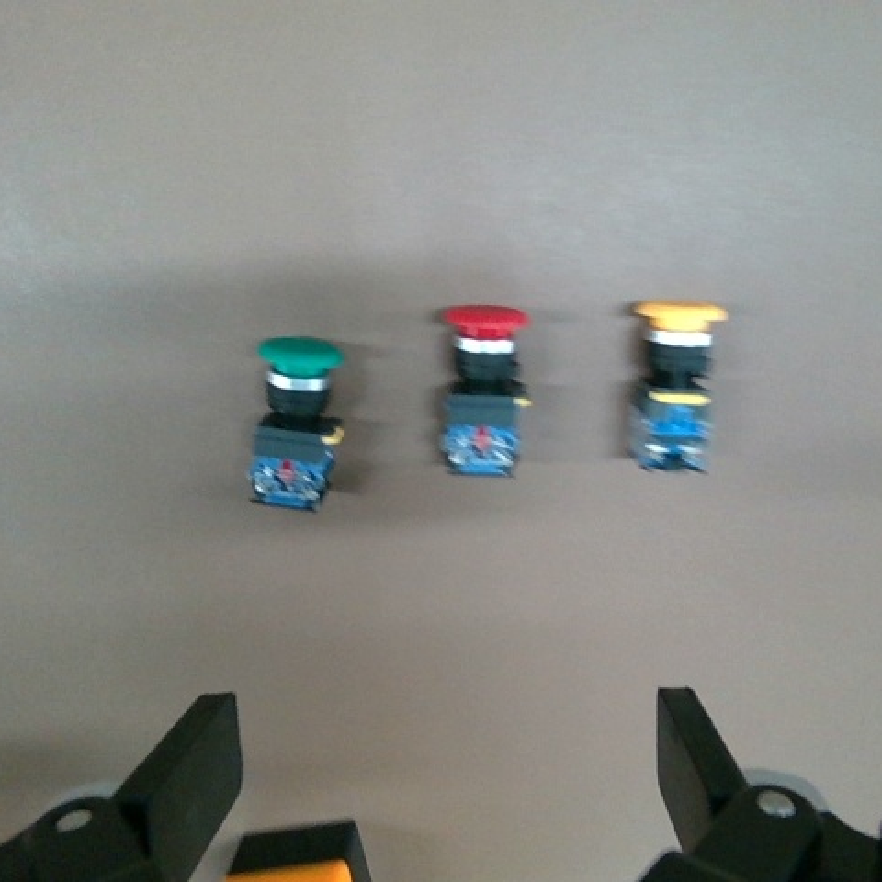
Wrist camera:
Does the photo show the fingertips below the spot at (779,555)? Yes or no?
yes
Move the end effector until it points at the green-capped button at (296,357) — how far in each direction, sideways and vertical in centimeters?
left by 7.6 cm; up by 8.0 cm
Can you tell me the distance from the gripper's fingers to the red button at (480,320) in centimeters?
19.0 cm
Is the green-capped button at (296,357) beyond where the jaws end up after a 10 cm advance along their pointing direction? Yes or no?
yes
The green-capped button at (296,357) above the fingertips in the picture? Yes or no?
yes
